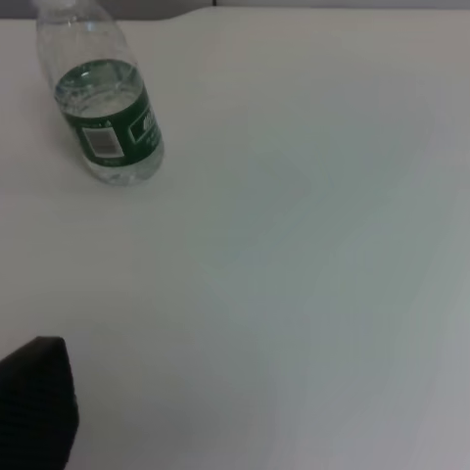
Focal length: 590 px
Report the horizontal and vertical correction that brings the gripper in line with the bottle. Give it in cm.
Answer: left by 13.3 cm and up by 2.5 cm
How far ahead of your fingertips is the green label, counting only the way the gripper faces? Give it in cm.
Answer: about 31.1 cm
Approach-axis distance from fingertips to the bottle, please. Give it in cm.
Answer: about 29.2 cm
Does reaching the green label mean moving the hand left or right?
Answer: left
